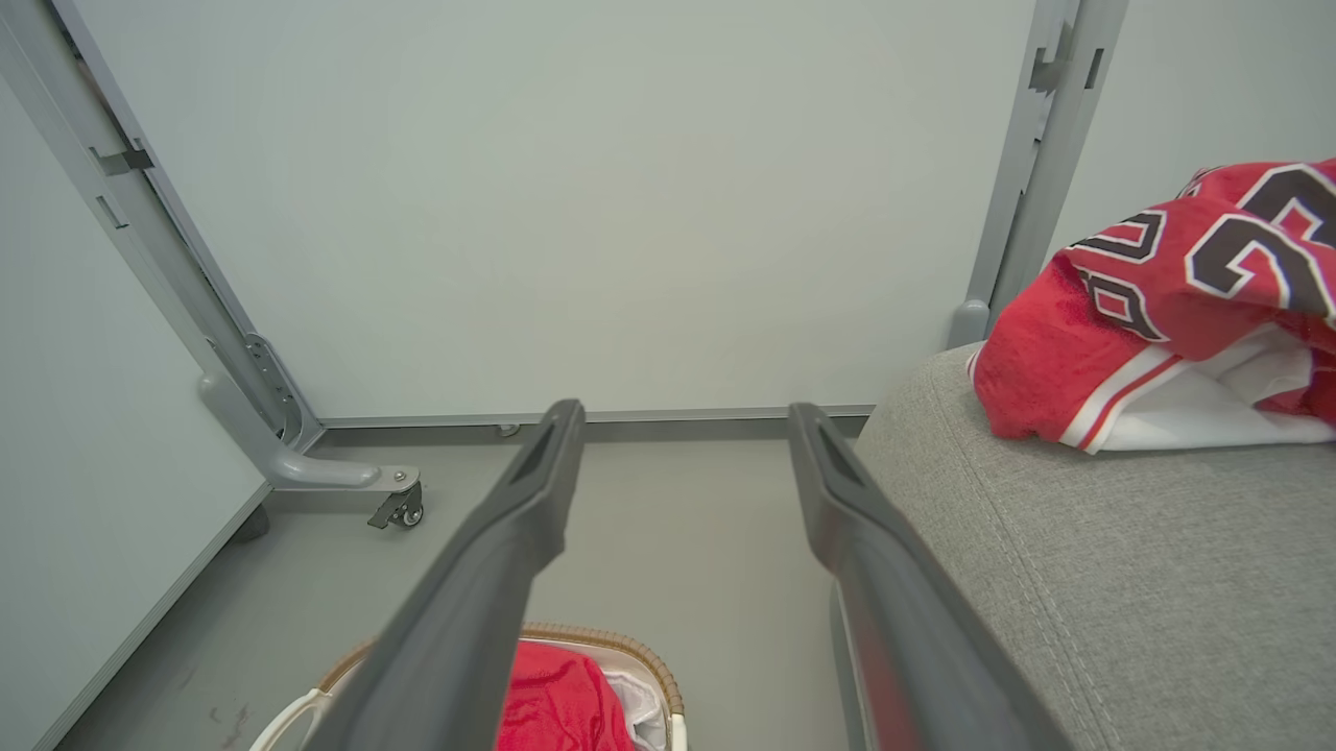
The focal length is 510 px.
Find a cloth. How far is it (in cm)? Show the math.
Pixel: (1162, 345)
Edges: (1149, 208), (1160, 448)
Apparent size = sqrt((1160 - 1149)**2 + (448 - 208)**2) = 240 px
True size ~ 11.5 cm
Depth = focal length * true size / apparent size = 510 * 11.5 / 240 = 24.4 cm
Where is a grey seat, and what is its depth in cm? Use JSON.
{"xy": [1139, 564], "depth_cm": 21.0}
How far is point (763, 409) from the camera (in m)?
0.735
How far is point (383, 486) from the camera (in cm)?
68.5
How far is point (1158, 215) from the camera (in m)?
0.226
